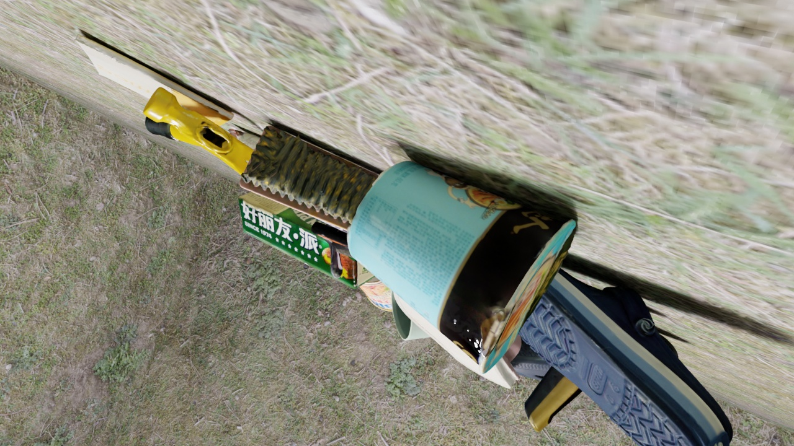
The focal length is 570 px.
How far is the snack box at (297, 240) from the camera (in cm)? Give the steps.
Edge pixels: (239, 206), (372, 275)
True size across the view: about 21.2 cm
Apparent size = sqrt((372 - 239)^2 + (275 - 206)^2) = 150 px
Distance = focal length * true size / apparent size = 570 * 21.2 / 150 = 80.6 cm
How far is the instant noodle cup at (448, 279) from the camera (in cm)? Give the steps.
Edge pixels: (365, 194), (539, 301)
True size across the view: about 13.4 cm
Apparent size = sqrt((539 - 365)^2 + (301 - 194)^2) = 204 px
Distance = focal length * true size / apparent size = 570 * 13.4 / 204 = 37.4 cm
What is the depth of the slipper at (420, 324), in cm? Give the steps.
Edge pixels: (392, 303), (520, 348)
True size across the view: about 14.7 cm
Apparent size = sqrt((520 - 392)^2 + (348 - 303)^2) = 136 px
Distance = focal length * true size / apparent size = 570 * 14.7 / 136 = 61.6 cm
